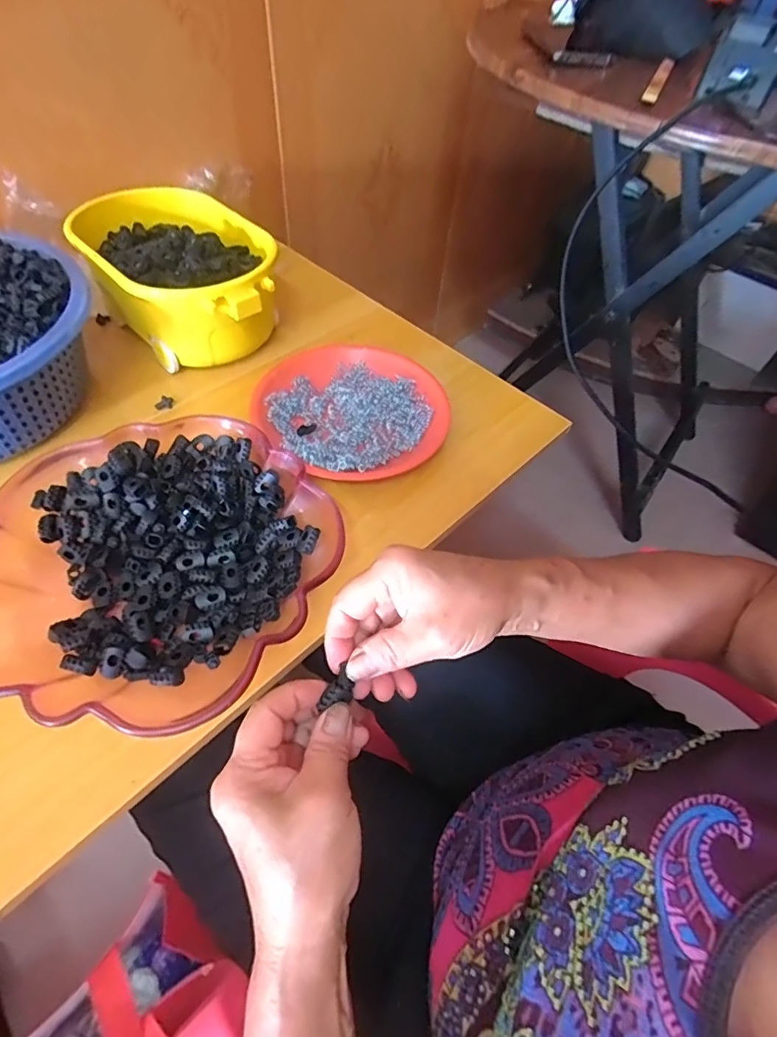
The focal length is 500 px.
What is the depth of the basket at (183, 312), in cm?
55.6
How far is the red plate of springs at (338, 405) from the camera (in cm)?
51.9
